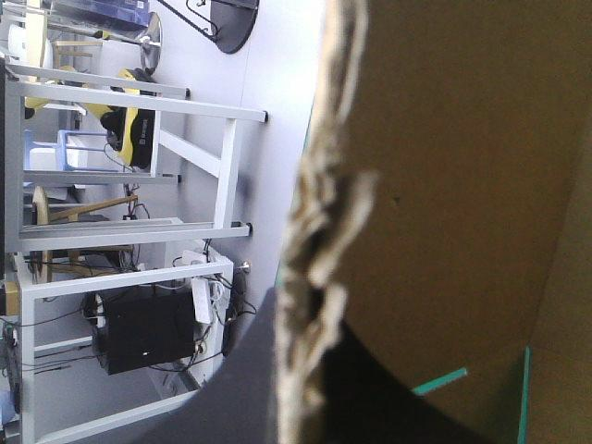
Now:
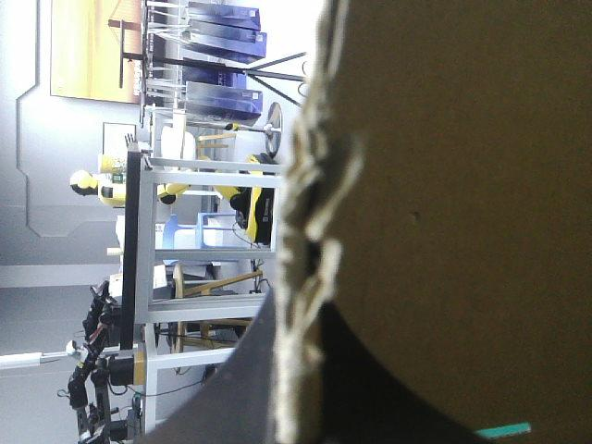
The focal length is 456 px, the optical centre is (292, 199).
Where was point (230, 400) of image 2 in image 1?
on the gripper
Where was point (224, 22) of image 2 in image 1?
out of view
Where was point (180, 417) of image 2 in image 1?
on the gripper
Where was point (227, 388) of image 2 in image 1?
on the gripper
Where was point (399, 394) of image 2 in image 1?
on the gripper
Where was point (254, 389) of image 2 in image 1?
on the gripper
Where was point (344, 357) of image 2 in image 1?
on the gripper
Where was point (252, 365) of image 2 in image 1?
on the gripper
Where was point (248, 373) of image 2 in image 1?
on the gripper
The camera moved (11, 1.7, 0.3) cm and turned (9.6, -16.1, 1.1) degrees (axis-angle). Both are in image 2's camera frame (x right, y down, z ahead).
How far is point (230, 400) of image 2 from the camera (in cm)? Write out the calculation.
Match in image 1: it moves with the camera, so can't triangulate
Depth by eye ≈ 7.0 cm
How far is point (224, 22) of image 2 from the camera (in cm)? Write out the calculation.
Match in image 1: out of view, so can't triangulate
Depth by eye ≈ 255.3 cm
